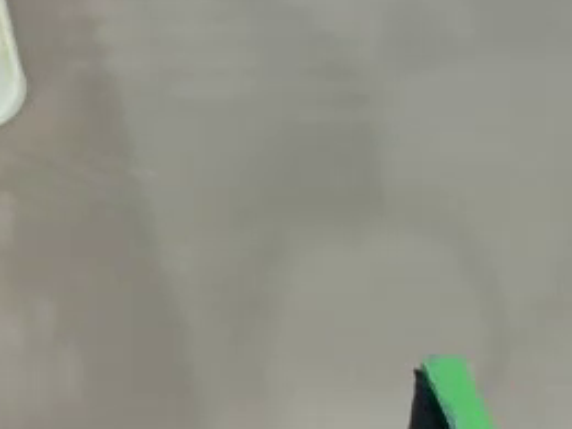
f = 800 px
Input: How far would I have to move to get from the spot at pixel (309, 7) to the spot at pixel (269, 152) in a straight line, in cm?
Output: roughly 6.0 centimeters
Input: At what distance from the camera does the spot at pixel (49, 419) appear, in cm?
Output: roughly 28.4 centimeters
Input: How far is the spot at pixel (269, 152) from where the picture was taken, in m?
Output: roughly 0.300 meters
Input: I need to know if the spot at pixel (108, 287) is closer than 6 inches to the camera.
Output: no
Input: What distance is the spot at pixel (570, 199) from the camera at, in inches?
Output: roughly 12.2 inches
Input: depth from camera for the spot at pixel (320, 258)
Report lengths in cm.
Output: roughly 29.9 centimeters
